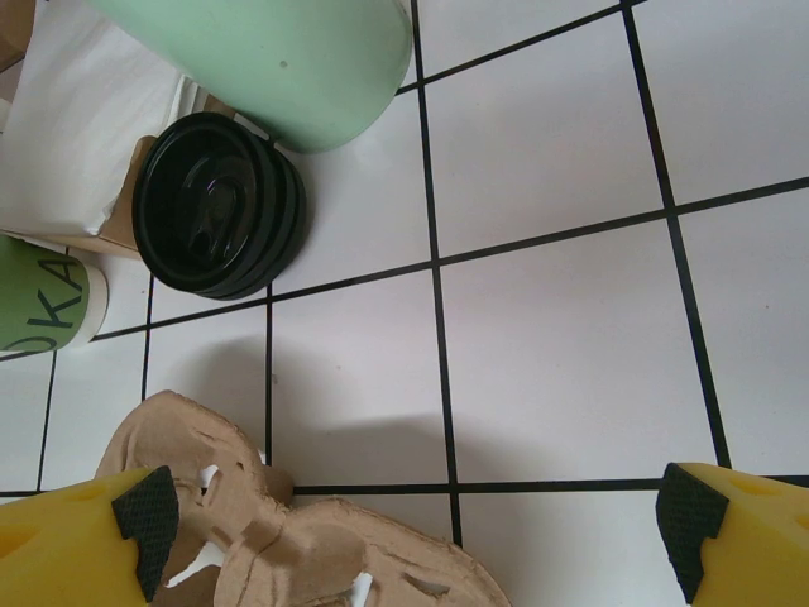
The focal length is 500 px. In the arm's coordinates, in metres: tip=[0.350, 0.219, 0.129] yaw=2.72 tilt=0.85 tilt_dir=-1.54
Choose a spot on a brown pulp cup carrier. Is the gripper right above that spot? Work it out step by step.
Brown pulp cup carrier: at (298, 557)
Going straight down, the gripper lands at: (550, 470)
Gap right in the image ≈ -0.090 m
Gap up in the image ≈ -0.031 m
Image right, in the arm's axes = (cos(yaw), sin(yaw)) = (cos(2.72), sin(2.72)) = (-0.912, 0.409)
Image up, in the arm's axes = (-sin(yaw), cos(yaw)) = (-0.409, -0.912)
Move = gap right × image right + gap up × image up = -0.090 × (-0.912, 0.409) + (-0.031) × (-0.409, -0.912) = (0.095, -0.009) m
New position = tip + move = (0.350, 0.219) + (0.095, -0.009) = (0.445, 0.210) m
Distance to move = √(0.095² + (-0.009)²) = 0.095 m
Lined up (within 0.02 m)? 0.095 ≥ 0.02, so no
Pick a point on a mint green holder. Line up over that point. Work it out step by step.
Mint green holder: at (312, 68)
Going straight down, the gripper lands at: (550, 470)
Gap right in the image ≈ -0.086 m
Gap up in the image ≈ 0.186 m
Image right, in the arm's axes = (cos(yaw), sin(yaw)) = (cos(2.72), sin(2.72)) = (-0.912, 0.409)
Image up, in the arm's axes = (-sin(yaw), cos(yaw)) = (-0.409, -0.912)
Move = gap right × image right + gap up × image up = -0.086 × (-0.912, 0.409) + 0.186 × (-0.409, -0.912) = (0.002, -0.205) m
New position = tip + move = (0.350, 0.219) + (0.002, -0.205) = (0.352, 0.014) m
Distance to move = √(0.002² + (-0.205)²) = 0.205 m
Lined up before moving (within 0.02 m)? 0.205 ≥ 0.02, so no
